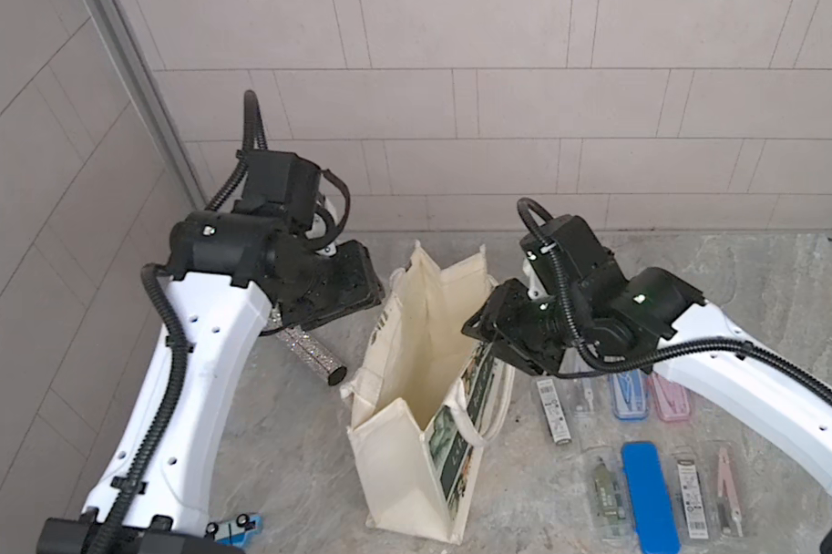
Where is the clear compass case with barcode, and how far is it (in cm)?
(693, 477), 90.3 cm
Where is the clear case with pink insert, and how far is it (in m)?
(730, 508), 0.881 m
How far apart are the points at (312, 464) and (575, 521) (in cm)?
36.6
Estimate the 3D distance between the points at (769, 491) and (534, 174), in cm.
61.1
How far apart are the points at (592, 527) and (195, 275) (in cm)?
60.3
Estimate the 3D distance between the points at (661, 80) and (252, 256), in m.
0.738
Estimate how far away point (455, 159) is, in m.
1.125
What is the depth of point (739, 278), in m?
1.147
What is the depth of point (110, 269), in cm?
40.9
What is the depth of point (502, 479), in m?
0.919
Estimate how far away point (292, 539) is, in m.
0.862
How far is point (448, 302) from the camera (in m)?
0.879
